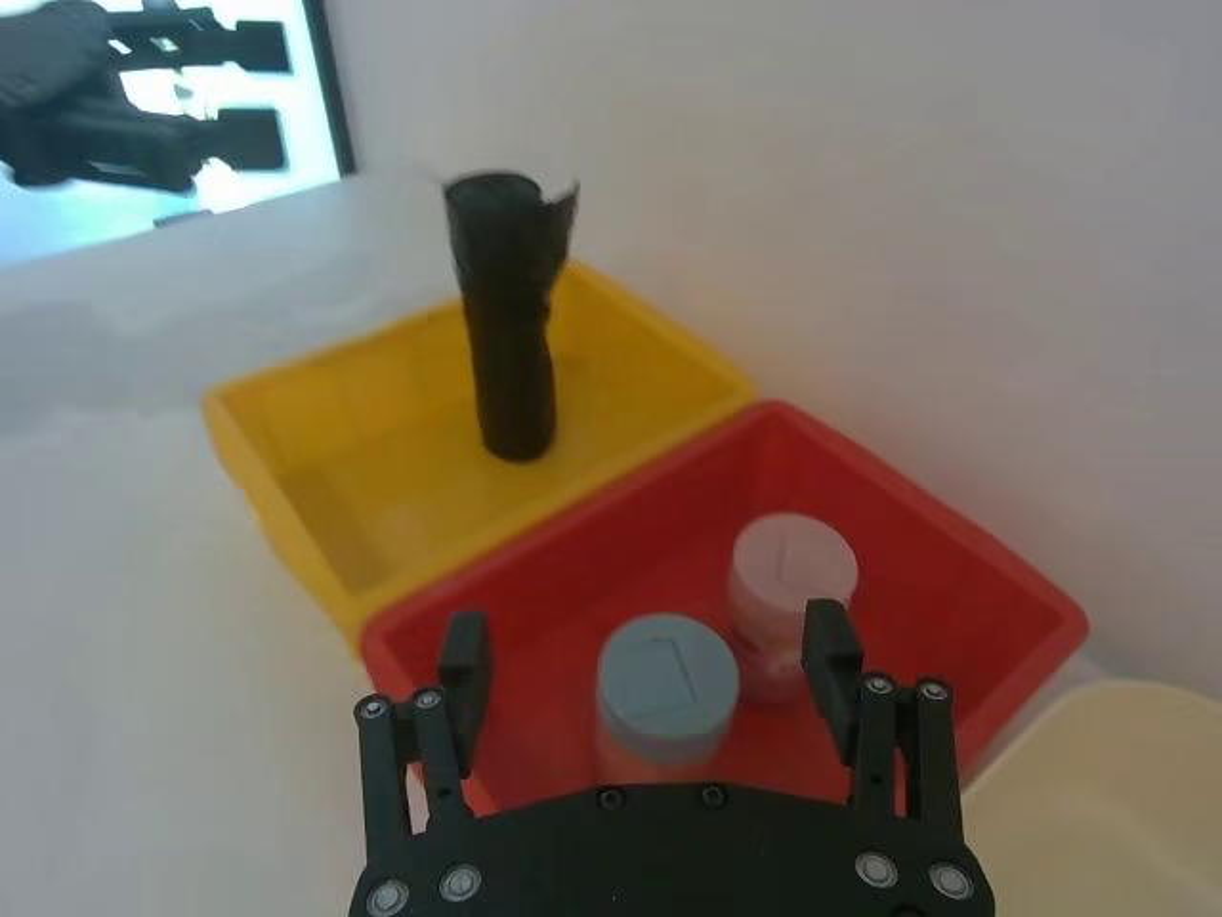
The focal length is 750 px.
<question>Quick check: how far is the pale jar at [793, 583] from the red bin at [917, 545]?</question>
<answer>9.3 cm</answer>
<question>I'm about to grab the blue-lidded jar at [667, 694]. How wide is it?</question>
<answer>4.9 cm</answer>
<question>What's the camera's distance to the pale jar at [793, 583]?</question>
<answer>29.7 cm</answer>
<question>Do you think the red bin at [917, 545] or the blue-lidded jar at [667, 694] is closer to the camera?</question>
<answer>the blue-lidded jar</answer>
